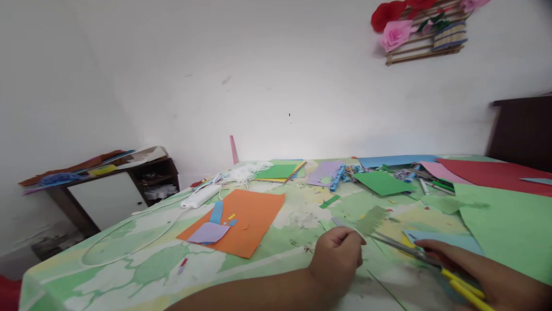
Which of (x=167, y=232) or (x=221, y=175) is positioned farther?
(x=221, y=175)

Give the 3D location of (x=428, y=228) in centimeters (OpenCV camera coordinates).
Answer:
(30.8, 19.5, 31.0)

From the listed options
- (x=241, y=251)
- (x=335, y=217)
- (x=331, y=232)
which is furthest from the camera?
(x=335, y=217)

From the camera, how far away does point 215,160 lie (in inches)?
58.51

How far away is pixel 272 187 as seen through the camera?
58.3 centimetres

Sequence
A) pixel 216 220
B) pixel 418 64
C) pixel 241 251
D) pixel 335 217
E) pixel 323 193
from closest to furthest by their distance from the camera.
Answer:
pixel 241 251
pixel 335 217
pixel 216 220
pixel 323 193
pixel 418 64

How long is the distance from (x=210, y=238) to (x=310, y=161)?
65.7cm

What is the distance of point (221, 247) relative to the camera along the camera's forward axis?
0.325 meters

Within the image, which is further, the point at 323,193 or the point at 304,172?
the point at 304,172

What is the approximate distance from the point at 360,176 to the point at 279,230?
0.379 m

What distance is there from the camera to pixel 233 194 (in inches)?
22.09

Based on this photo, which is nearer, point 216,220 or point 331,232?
point 331,232

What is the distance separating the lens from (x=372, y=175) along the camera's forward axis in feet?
1.794

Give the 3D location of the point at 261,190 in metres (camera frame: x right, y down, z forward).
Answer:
(-0.055, 0.173, 0.571)

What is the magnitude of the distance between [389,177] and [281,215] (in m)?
0.404

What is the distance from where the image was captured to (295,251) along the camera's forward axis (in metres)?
0.293

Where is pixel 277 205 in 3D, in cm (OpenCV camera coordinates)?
(0.3, 20.1, 45.8)

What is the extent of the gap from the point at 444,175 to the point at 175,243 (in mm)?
811

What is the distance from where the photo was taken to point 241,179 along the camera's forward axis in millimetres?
674

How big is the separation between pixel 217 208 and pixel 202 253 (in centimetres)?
17.5

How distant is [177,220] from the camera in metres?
0.448

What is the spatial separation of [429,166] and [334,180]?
352mm

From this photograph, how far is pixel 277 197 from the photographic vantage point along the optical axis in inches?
19.83
